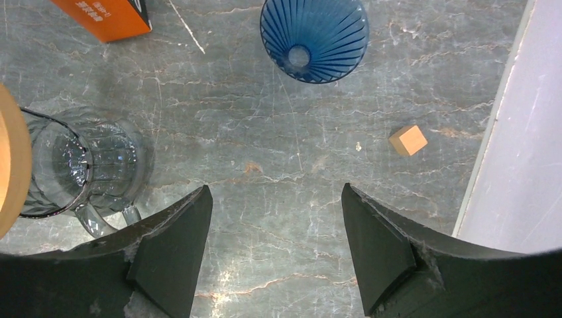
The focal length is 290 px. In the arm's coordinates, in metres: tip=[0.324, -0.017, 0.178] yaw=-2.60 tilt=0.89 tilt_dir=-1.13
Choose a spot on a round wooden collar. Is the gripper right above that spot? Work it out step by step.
Round wooden collar: pixel (14, 134)
Going straight down, the gripper lands at: (260, 175)
Offset right in the image ≈ -0.141 m
Offset up in the image ≈ 0.031 m
Image right, in the arm's axes = (cos(yaw), sin(yaw)) = (cos(-2.60), sin(-2.60)) = (-0.857, -0.516)
Image up, in the arm's axes = (-sin(yaw), cos(yaw)) = (0.516, -0.857)
Move = offset right × image right + offset up × image up = -0.141 × (-0.857, -0.516) + 0.031 × (0.516, -0.857) = (0.137, 0.046) m
Goal = tip + move = (0.324, -0.017) + (0.137, 0.046) = (0.461, 0.029) m
Distance to move = √(0.137² + 0.046²) = 0.145 m
Lined up (within 0.02 m)? 0.145 ≥ 0.02, so no
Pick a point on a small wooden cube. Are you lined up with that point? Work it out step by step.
Small wooden cube: pixel (408, 140)
Going straight down, the gripper lands at: (260, 175)
Offset right in the image ≈ 0.160 m
Offset up in the image ≈ 0.038 m
Image right, in the arm's axes = (cos(yaw), sin(yaw)) = (cos(-2.60), sin(-2.60)) = (-0.857, -0.516)
Image up, in the arm's axes = (-sin(yaw), cos(yaw)) = (0.516, -0.857)
Move = offset right × image right + offset up × image up = 0.160 × (-0.857, -0.516) + 0.038 × (0.516, -0.857) = (-0.118, -0.115) m
Goal = tip + move = (0.324, -0.017) + (-0.118, -0.115) = (0.206, -0.132) m
Distance to move = √((-0.118)² + (-0.115)²) = 0.165 m
Lined up (within 0.02 m)? 0.165 ≥ 0.02, so no
